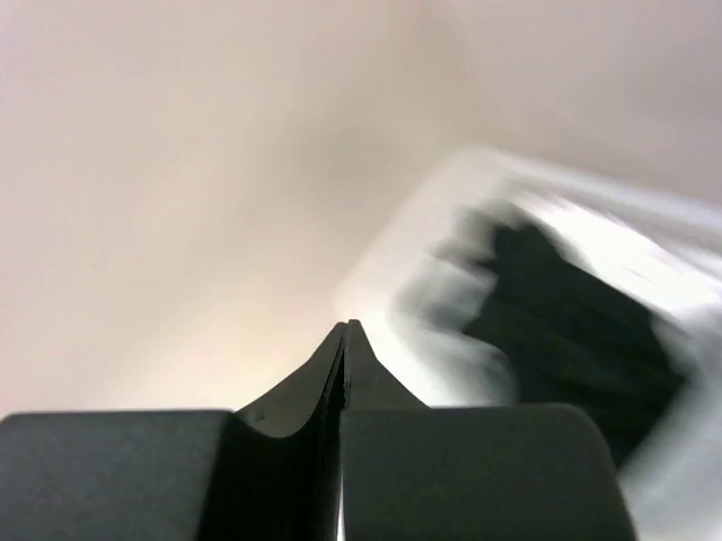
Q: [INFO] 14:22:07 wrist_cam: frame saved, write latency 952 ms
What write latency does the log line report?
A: 952 ms
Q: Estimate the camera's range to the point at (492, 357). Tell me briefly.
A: 0.388 meters.
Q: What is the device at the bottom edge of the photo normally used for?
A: Gripping and holding objects
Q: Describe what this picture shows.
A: A dark two-fingered gripper is at the bottom, in front of a very blurry scene with a pale beige surface on the left and a dark shape against a whitish area on the right.
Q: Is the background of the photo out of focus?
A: Yes, the background is very blurry.
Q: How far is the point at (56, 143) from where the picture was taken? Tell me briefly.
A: About 0.367 meters from the camera.
